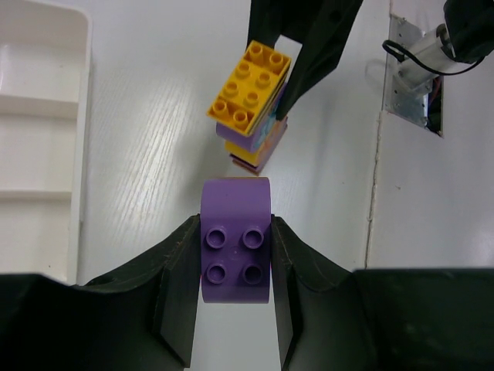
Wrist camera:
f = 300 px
Input: I'm wondering whether the yellow lego at column 252, row 85 is less wide than 2 centimetres. (Y/N)
Output: N
Input: What's the biggest dimension of the yellow lego at column 252, row 85? Report lengths in centimeters. Round it. Say it as you would aloud.
Output: Six centimetres
Input: Tell me the distance from the viewpoint to the white tray. Report lengths in centimeters. Round it. Say it as you would aloud.
Output: Thirty-one centimetres
